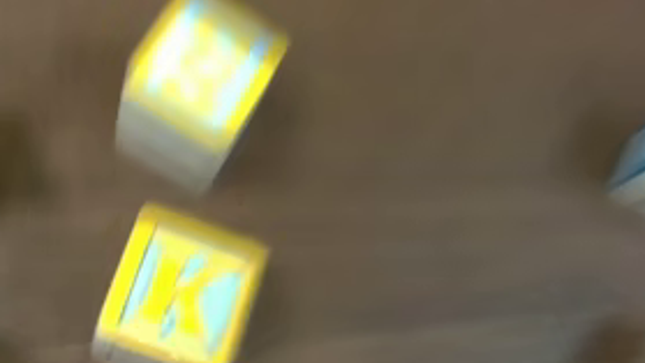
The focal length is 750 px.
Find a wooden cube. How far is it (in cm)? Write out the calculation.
Position in the image: (211, 52)
Endpoints: (135, 51), (248, 114)
Size in the image = sqrt((248 - 135)^2 + (114 - 51)^2) = 129 px
Actual size ≈ 3.3 cm
Depth = focal length * actual size / size in the image = 750 * 3.3 / 129 = 19.2 cm
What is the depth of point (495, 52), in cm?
25.3
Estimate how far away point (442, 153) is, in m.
0.237
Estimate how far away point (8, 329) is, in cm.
19.3
